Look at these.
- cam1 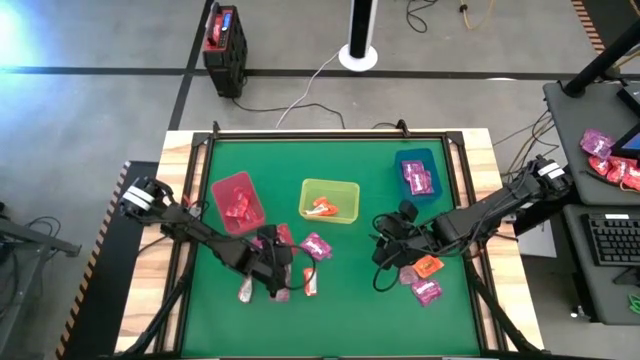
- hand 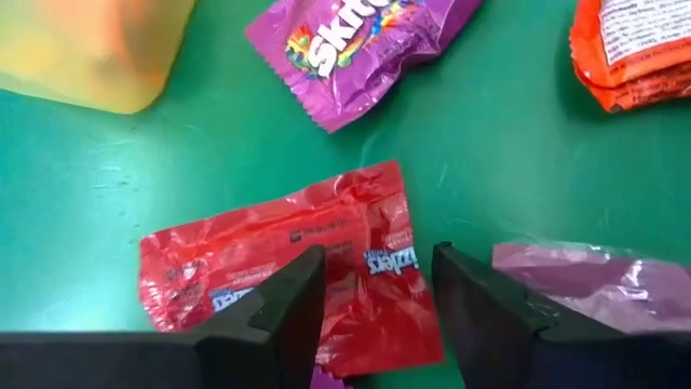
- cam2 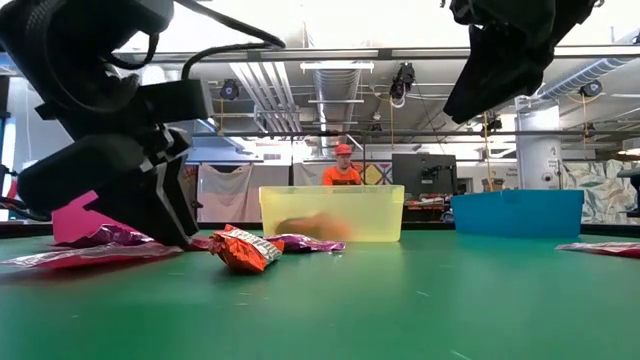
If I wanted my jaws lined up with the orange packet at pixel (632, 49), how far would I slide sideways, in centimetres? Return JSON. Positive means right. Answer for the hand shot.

{"right_cm": 6.7}

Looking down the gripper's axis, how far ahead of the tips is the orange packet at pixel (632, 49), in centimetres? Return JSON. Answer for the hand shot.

{"value_cm": 0.6}

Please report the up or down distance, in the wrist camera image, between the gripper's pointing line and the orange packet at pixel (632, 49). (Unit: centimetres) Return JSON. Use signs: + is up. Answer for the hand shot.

{"up_cm": 6.1}

